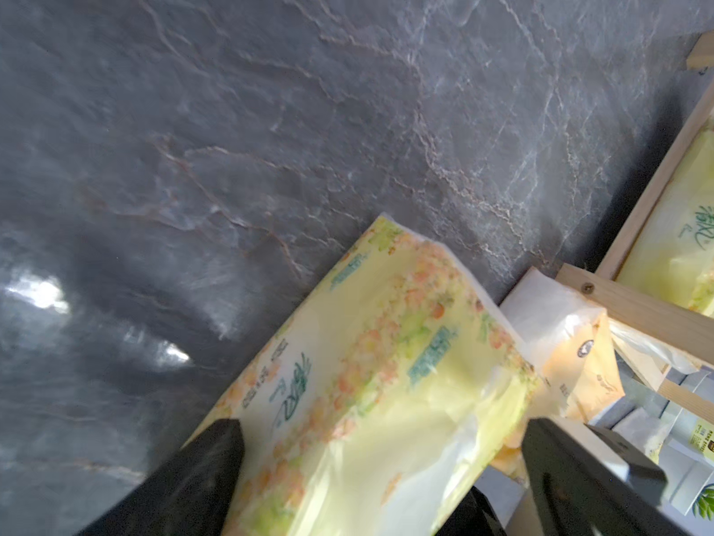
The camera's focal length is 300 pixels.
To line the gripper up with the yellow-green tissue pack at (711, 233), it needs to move 174 mm right.
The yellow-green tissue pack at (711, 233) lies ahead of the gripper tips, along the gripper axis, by 84 mm.
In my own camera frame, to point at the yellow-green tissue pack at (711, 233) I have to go up.
